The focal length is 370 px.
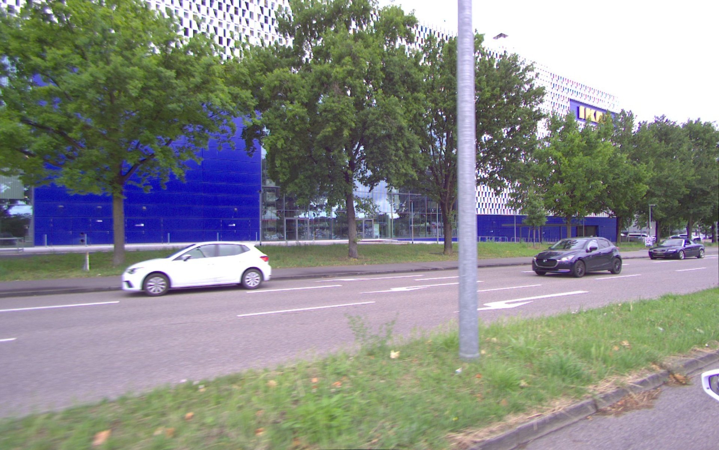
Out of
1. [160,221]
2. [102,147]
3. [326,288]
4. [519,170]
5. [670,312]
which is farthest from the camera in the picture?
[160,221]

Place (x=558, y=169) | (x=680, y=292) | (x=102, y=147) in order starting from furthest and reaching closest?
(x=558, y=169) > (x=102, y=147) > (x=680, y=292)

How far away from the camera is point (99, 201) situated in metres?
29.0

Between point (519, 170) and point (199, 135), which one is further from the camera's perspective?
point (519, 170)

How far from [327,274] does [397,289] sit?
5663 mm

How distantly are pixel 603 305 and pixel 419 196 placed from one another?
52.1 m

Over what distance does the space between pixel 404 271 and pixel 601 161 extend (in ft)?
111

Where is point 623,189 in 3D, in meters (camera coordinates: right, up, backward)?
(27.40, 3.84, -38.63)

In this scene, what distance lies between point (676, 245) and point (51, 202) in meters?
44.5

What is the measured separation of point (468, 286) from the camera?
3694 mm

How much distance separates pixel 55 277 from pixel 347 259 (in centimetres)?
1197

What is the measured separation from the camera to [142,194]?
30546 millimetres

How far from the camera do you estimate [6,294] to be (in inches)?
395

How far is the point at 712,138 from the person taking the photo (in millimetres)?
58338

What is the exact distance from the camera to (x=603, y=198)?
39543 millimetres

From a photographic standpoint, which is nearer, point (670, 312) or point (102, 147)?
point (670, 312)

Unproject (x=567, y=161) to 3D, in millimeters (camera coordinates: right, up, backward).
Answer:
(21755, 6782, -39009)

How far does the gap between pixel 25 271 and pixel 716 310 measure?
63.7ft

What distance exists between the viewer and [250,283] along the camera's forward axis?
38.8 feet

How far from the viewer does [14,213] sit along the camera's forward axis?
26.4m

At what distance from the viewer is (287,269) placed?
11851 millimetres

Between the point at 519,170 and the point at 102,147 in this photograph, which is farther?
the point at 519,170

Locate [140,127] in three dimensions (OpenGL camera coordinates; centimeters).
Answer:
(-898, 392, -1496)
